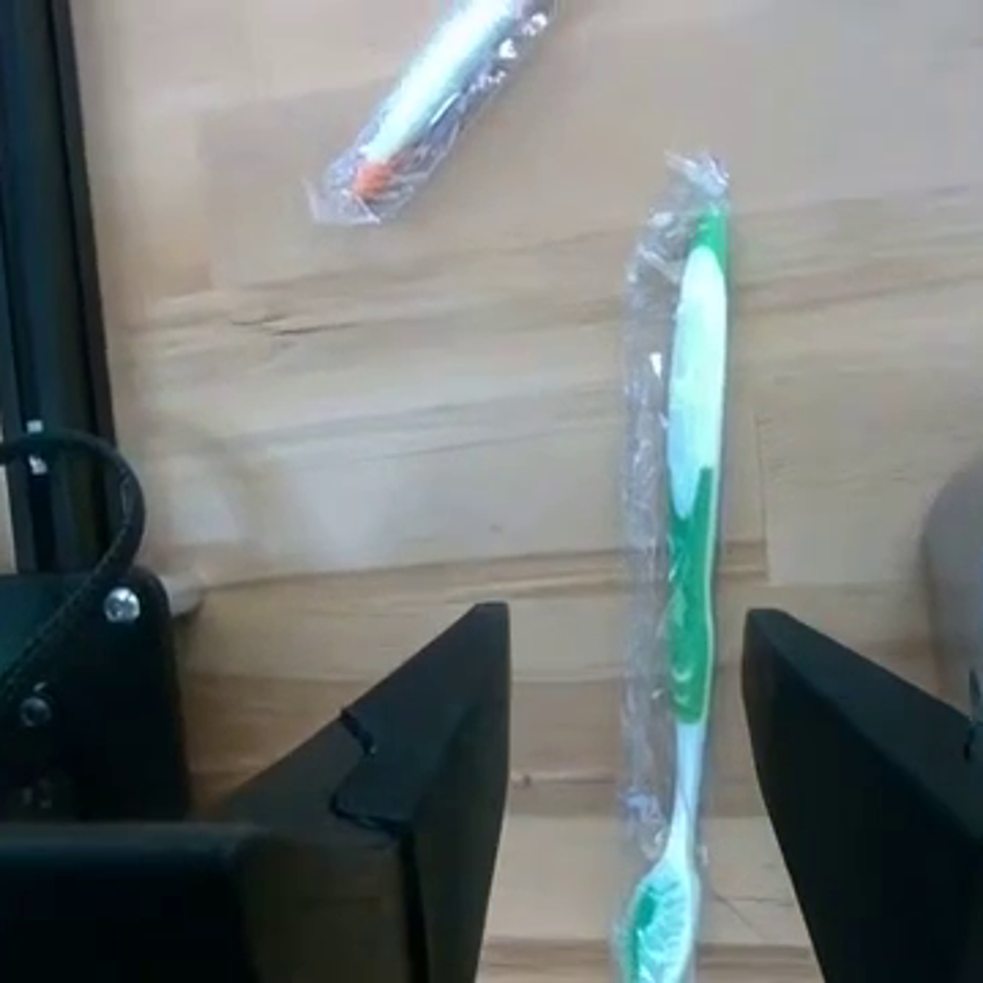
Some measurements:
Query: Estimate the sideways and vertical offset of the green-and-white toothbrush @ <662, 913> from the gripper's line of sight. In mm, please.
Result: 20 mm to the right and 115 mm down
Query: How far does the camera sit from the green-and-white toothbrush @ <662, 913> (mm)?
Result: 218 mm
